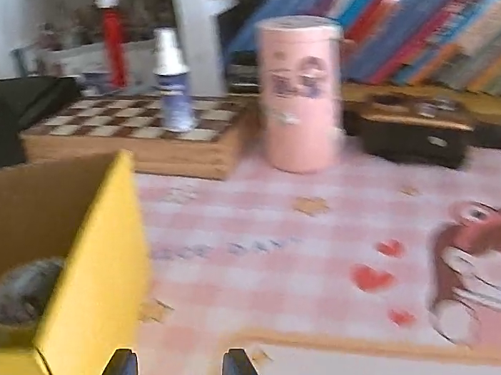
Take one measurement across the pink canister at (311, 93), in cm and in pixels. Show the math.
True span ≈ 8.4 cm
Opposite edges: (261, 95), (340, 93)
Span in pixels = sqrt((340 - 261)^2 + (95 - 93)^2) = 79 px
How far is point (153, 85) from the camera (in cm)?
85.6
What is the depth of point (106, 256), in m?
0.33
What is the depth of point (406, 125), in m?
0.54
